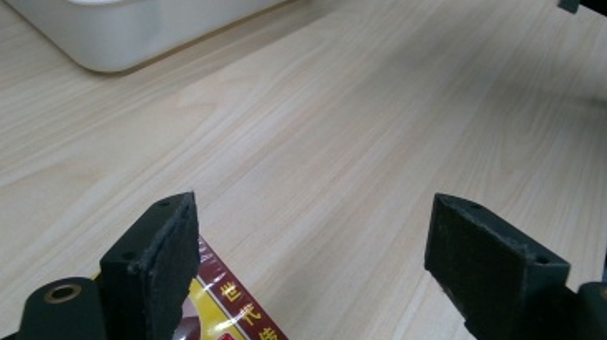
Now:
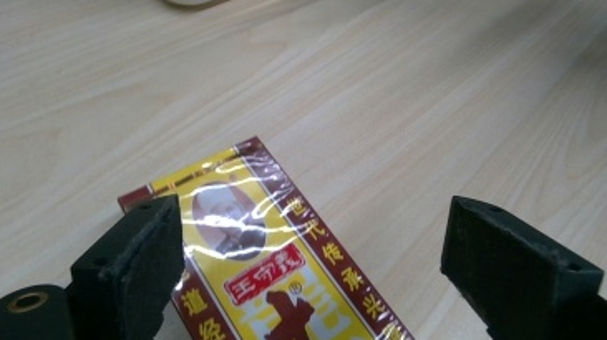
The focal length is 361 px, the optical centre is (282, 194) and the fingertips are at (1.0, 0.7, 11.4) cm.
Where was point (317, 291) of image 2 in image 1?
out of view
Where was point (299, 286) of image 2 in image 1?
out of view
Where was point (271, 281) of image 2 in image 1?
out of view
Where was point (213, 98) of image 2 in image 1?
[142, 171]
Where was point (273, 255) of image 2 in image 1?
out of view
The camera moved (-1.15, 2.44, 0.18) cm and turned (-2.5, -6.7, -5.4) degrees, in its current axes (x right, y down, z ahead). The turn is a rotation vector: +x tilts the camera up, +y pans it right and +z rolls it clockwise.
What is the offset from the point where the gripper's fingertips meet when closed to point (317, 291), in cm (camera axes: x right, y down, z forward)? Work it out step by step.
Same point in image 1: out of view, so can't triangulate
Estimated depth ≈ 11.9 cm
Right of the camera = (x - centre x) × depth / focal length = (317 - 282) × 11.9 / 361 = 1.2 cm
Down from the camera = (y - centre y) × depth / focal length = (291 - 194) × 11.9 / 361 = 3.2 cm
Offset = (right, down, depth) - fingertips = (1.2, 3.2, 11.9) - (1.0, 0.7, 11.4) = (0.2, 2.5, 0.5) cm
Between the fingers? no
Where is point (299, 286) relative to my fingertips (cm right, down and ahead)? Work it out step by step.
Same point in image 1: out of view, so can't triangulate
Estimated depth ≈ 11.9 cm
Right of the camera = (x - centre x) × depth / focal length = (299 - 282) × 11.9 / 361 = 0.6 cm
Down from the camera = (y - centre y) × depth / focal length = (286 - 194) × 11.9 / 361 = 3.0 cm
Offset = (right, down, depth) - fingertips = (0.6, 3.0, 11.9) - (1.0, 0.7, 11.4) = (-0.4, 2.3, 0.5) cm
Between the fingers? no
